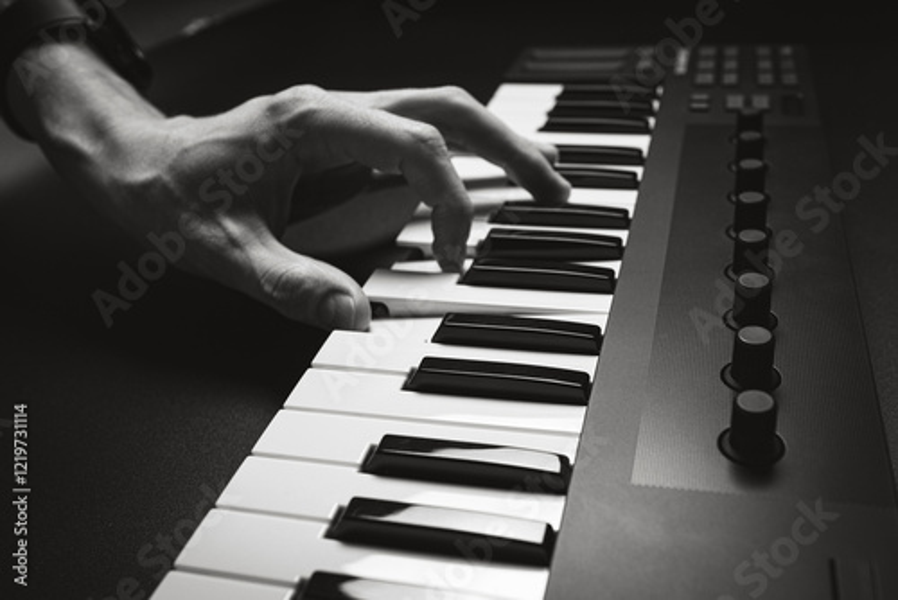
Q: In the actual world, the round button @ (753, 432) is how far from the black key @ (442, 530)? Reply in plain English.
A: Roughly 0.132 m in a straight line.
Q: What depth does the camera see the round button @ (753, 432) at? Reply in plain English.
A: 0.564 m.
Q: Camera distance of the black key @ (442, 530)? Reply in plain English.
A: I'd estimate 0.539 m.
Q: what is distance of the white key @ (352, 482) to the camera
Reply in plain English.
A: 0.569 m, roughly.
Q: How far away from the viewer does pixel (570, 342) sit? Reply in plain English.
A: 0.649 m, roughly.
Q: What's the depth of pixel (261, 142) in this frame? Reply in plain English.
A: Roughly 0.742 m.
Q: Tell me the distance from the camera to pixel (329, 291). Reply in plain English.
A: It's 0.666 m away.
